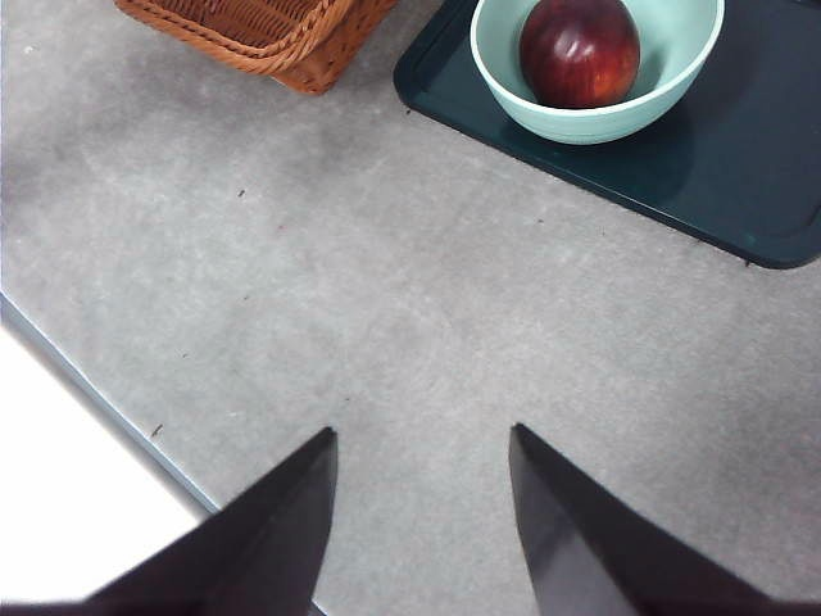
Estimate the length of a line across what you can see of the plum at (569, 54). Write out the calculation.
Actual size ≈ 5.9 cm
Edges: (520, 54), (639, 54)
Apparent size = 639 − 520 = 119 px
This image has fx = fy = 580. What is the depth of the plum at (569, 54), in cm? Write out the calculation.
Distance = focal length × actual size / apparent size = 580 × 5.9 / 119 = 28.8 cm
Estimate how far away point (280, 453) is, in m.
0.311
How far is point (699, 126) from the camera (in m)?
0.310
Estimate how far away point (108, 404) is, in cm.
35.3
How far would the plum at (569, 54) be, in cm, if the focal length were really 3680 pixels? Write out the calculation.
Distance = focal length × actual size / apparent size = 3680 × 5.9 / 119 = 182.5 cm
